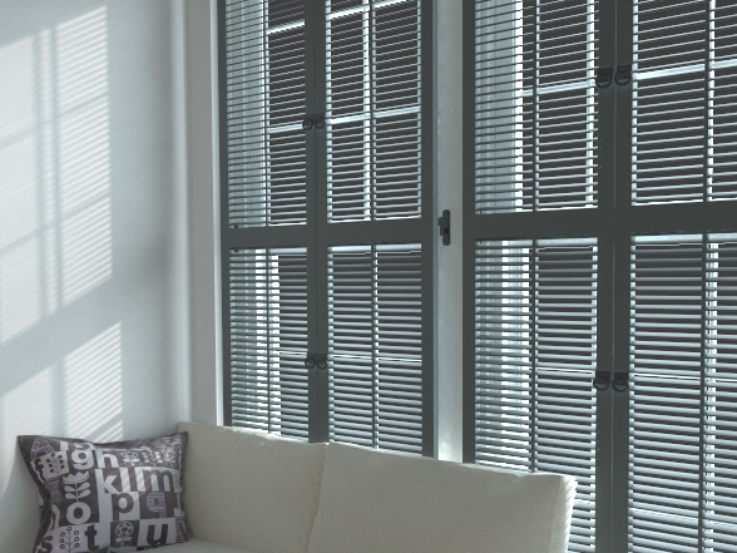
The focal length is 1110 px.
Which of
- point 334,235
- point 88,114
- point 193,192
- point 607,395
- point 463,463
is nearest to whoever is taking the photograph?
point 607,395

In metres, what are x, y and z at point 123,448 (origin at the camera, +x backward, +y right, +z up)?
(-3.30, -0.73, -0.51)

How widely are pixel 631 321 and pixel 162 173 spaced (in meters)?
1.67

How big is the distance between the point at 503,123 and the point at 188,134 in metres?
1.25

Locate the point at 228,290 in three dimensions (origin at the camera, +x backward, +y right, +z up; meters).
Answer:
(-3.42, -0.43, -0.04)

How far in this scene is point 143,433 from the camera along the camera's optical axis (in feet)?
11.3

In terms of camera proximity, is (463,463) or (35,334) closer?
(463,463)

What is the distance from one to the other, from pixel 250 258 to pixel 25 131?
0.76 m

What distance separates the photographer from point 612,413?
2490 mm

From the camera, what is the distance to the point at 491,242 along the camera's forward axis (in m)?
2.81

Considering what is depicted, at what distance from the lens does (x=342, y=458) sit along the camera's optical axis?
298 cm

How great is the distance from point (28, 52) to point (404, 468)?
5.18ft

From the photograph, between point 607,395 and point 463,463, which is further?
point 463,463

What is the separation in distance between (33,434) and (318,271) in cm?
95

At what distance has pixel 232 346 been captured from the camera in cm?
341

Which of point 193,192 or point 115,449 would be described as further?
point 193,192

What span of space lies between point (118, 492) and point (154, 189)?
3.12 ft

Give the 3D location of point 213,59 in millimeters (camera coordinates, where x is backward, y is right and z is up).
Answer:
(-3517, -483, 674)

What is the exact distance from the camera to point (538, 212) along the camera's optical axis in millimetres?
2626

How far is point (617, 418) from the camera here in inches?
97.5

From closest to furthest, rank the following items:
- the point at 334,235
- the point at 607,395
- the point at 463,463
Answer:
the point at 607,395 < the point at 463,463 < the point at 334,235

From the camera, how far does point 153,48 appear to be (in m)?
3.49

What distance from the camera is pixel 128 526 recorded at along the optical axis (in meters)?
3.12
